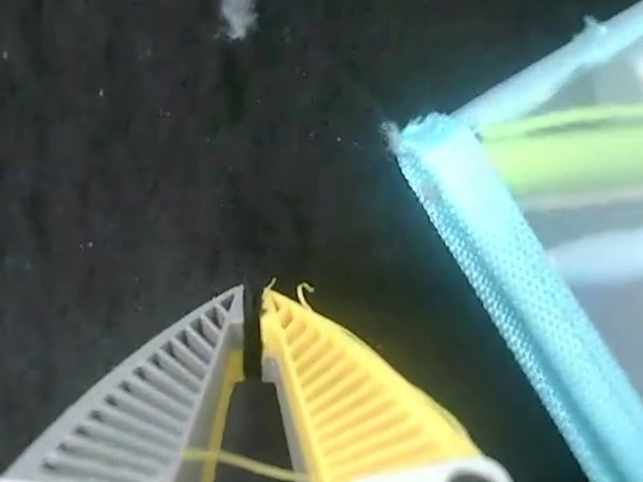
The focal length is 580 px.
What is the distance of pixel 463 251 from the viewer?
4.85 inches

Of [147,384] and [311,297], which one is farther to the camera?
[311,297]

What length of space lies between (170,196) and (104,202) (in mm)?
16

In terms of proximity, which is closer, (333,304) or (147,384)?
(147,384)

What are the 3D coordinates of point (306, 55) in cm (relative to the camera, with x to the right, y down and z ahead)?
(-0.4, -4.4, 13.6)

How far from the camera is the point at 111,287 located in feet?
0.455

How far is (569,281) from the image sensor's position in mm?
132

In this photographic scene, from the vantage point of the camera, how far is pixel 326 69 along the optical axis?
135mm

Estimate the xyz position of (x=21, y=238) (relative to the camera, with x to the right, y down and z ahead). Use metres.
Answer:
(-0.072, -0.001, 0.138)

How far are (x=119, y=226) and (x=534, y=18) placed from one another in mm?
108

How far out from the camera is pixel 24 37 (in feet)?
0.454

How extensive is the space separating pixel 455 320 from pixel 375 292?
0.063ft

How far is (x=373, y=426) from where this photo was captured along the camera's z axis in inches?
3.64

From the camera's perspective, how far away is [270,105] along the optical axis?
13.7 centimetres

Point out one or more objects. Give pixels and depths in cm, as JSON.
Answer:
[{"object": "green pen", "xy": [592, 150], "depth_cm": 13.0}]

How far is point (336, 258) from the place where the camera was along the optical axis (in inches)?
5.33

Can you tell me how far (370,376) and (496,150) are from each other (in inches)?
2.37
